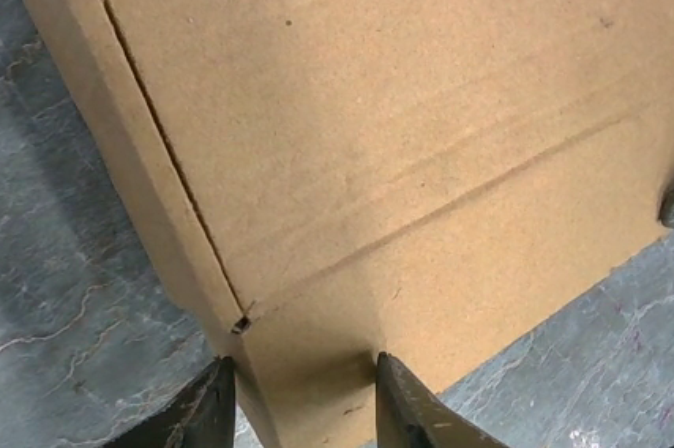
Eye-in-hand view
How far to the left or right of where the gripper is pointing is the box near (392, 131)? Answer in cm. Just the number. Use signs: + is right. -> 2.0
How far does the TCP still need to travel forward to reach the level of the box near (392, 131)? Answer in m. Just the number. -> 0.035
